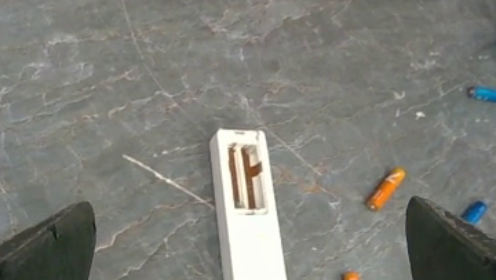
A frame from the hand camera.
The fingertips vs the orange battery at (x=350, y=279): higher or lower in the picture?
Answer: higher
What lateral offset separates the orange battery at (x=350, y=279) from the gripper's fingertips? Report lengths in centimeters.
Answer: right 6.6cm
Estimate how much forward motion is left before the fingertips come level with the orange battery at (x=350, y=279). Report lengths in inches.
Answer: ~3.4in
